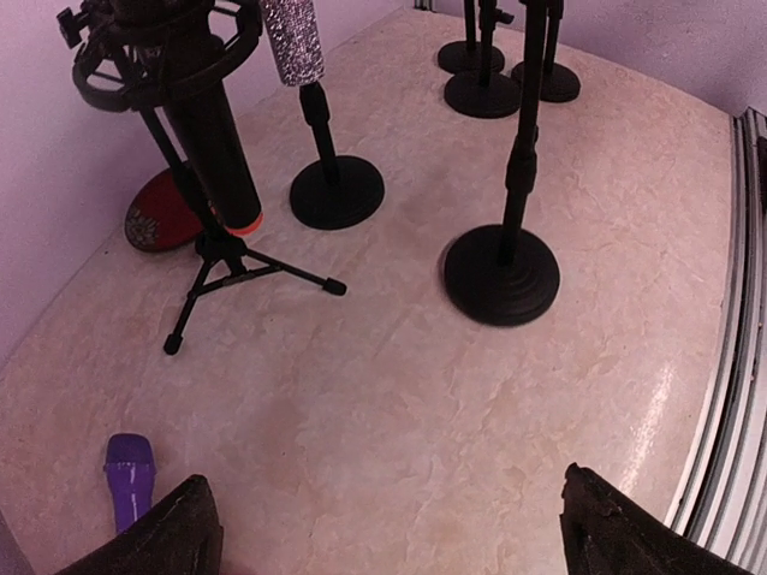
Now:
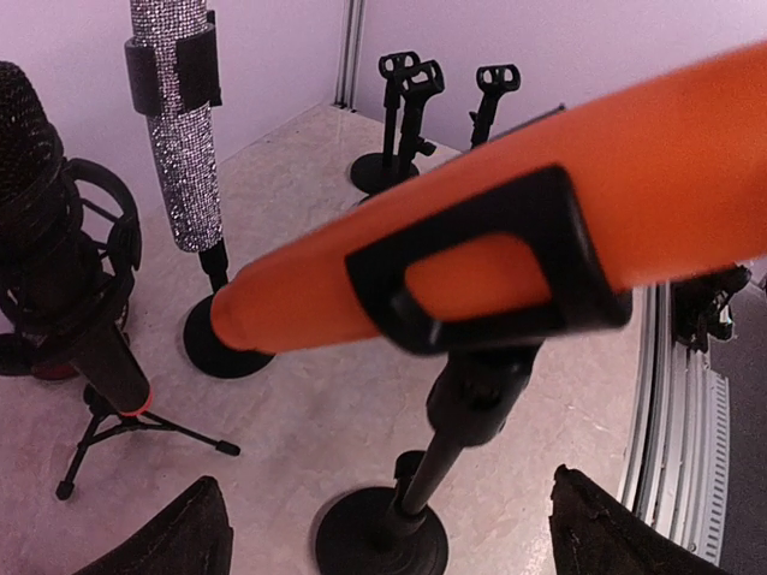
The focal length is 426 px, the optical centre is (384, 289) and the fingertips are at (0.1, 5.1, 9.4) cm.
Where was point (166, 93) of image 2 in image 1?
out of view
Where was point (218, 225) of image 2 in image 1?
[317, 66]
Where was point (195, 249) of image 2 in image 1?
[301, 83]
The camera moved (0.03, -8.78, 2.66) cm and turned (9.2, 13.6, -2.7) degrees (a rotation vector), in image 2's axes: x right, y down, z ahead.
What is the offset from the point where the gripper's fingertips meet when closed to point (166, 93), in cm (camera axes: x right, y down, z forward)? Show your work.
Same point in image 1: out of view, so can't triangulate
Depth by eye ≈ 18.3 cm
Right of the camera ≈ -11.2 cm
Down from the camera ≈ -10.1 cm
From the fingertips = (right, down, depth) − fingertips = (-11.2, -10.1, 18.3) − (0.1, 5.1, 9.4) = (-11.3, -15.2, 8.9) cm
Is that point where the fingertips would close? no
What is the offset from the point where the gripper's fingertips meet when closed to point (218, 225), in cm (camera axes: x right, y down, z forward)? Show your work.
Same point in image 1: (317, 66)
Lens distortion: too large to triangulate
Depth by eye ≈ 27.3 cm
Right of the camera ≈ -11.3 cm
Down from the camera ≈ -4.3 cm
From the fingertips = (right, down, depth) − fingertips = (-11.3, -4.3, 27.3) − (0.1, 5.1, 9.4) = (-11.4, -9.4, 17.9) cm
Is that point where the fingertips would close? no
